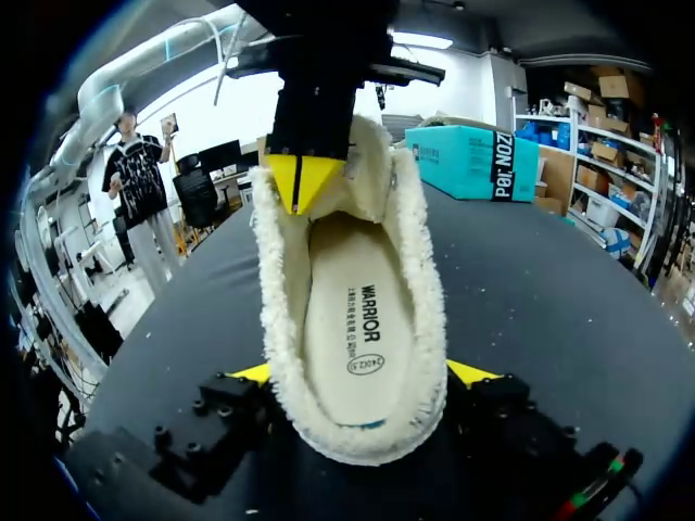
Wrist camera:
Prompt: What depth would a depth sensor at the camera report for the tongue seen at (364, 163)?
[A] 27.3 centimetres
[B] 5.7 centimetres
[C] 12.4 centimetres
Response: C

Prompt: Could you tell me how far apart the spot at pixel (395, 124) and the spot at pixel (192, 178) really are?
[A] 121.1 centimetres
[B] 57.4 centimetres
[C] 255.5 centimetres
[D] 27.2 centimetres
Response: C

Prompt: From this vantage point, how far off is the spot at pixel (395, 124)?
[A] 252.5 centimetres
[B] 536.1 centimetres
[C] 56.0 centimetres
[D] 118.9 centimetres
Response: A

Prompt: If you measured straight from the tongue seen at (364, 163) to the spot at pixel (210, 320) with a ruler, what would you get?
[A] 25.6 centimetres
[B] 17.2 centimetres
Response: B

Prompt: Calculate the distance from the spot at pixel (479, 276) to the spot at pixel (189, 341).
[A] 25.6 centimetres
[B] 36.0 centimetres
Response: A

Prompt: Estimate depth: the spot at pixel (192, 178).
[A] 93.6 centimetres
[B] 169.3 centimetres
Response: B

